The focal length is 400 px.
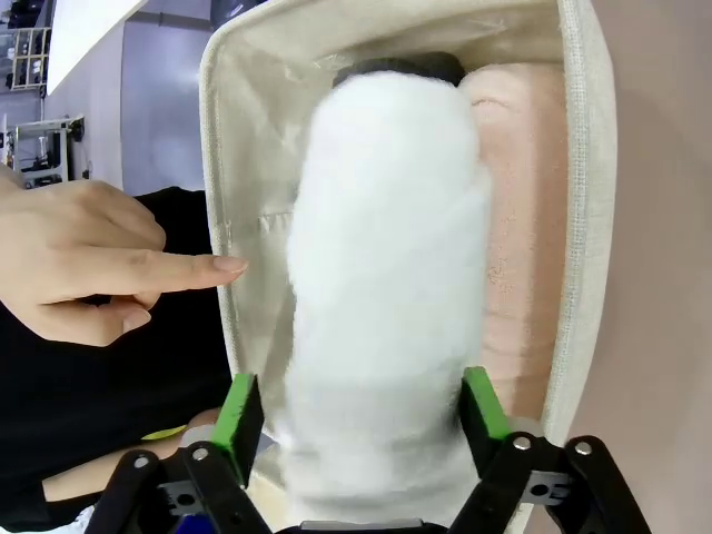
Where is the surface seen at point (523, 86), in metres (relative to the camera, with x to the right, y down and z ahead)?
(0.081, -0.090, 0.168)

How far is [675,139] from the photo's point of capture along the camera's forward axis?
6.79 inches

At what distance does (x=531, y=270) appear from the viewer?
177mm

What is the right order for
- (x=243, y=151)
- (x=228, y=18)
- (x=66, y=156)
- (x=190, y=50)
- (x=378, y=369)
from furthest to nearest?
(x=66, y=156) > (x=190, y=50) > (x=228, y=18) > (x=243, y=151) > (x=378, y=369)

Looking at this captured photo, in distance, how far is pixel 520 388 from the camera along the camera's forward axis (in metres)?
0.189

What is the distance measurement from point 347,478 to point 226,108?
224 millimetres

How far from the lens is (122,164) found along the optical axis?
2.199 metres

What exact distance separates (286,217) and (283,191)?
20mm

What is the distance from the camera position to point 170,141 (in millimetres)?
1805

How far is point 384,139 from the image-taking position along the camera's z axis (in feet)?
0.450

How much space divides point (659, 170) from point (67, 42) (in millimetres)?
1406

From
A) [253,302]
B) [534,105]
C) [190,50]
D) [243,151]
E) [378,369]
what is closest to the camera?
[378,369]

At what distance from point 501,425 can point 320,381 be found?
6.5 centimetres

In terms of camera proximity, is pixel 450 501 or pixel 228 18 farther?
pixel 228 18

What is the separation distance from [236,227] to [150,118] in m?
2.093

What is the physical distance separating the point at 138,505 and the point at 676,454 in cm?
31.1

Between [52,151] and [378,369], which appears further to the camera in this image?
[52,151]

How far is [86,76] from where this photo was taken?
2.485 m

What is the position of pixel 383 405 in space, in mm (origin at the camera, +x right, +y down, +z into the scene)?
(10, 46, 136)

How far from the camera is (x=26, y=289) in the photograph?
15.3 cm

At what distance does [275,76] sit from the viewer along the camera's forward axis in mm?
251

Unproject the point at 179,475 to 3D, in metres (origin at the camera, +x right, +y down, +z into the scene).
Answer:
(-0.045, 0.051, 0.087)
